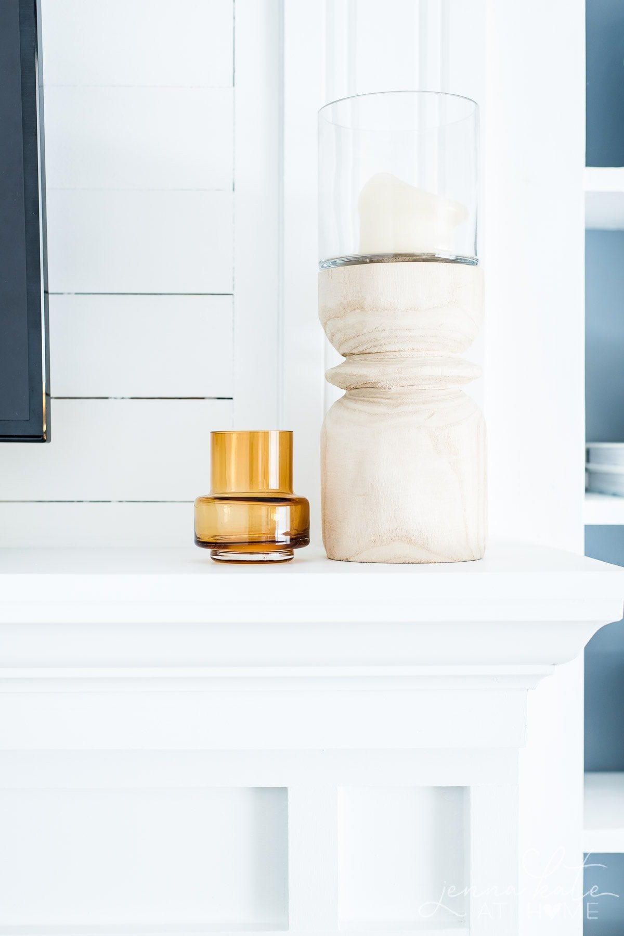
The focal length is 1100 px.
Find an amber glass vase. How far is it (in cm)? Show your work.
Pixel: (251, 500)
Endpoints: (251, 432), (251, 561)
Size in the image = 561 - 432 = 129 px
Physical size ≈ 12.8 cm
Depth = focal length × physical size / size in the image = 1100 × 12.8 / 129 = 109.1 cm
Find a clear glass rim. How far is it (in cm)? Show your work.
Pixel: (391, 93)
Endpoints: (318, 111), (475, 101)
Size in the image = √((475 - 318)² + (111 - 101)²) = 157 px
Physical size ≈ 16.5 cm
Depth = focal length × physical size / size in the image = 1100 × 16.5 / 157 = 115.6 cm
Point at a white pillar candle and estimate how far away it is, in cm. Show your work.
Pixel: (405, 218)
Endpoints: (358, 209), (455, 227)
Size in the image = √((455 - 358)² + (227 - 209)²) = 99 px
Physical size ≈ 9.7 cm
Depth = focal length × physical size / size in the image = 1100 × 9.7 / 99 = 107.8 cm
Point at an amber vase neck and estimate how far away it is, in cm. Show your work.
Pixel: (251, 463)
Endpoints: (210, 464), (292, 460)
Size in the image = √((292 - 210)² + (464 - 460)²) = 82 px
Physical size ≈ 8.2 cm
Depth = focal length × physical size / size in the image = 1100 × 8.2 / 82 = 110.0 cm
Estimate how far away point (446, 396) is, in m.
1.115
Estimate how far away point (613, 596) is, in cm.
103.0
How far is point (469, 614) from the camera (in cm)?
103.0
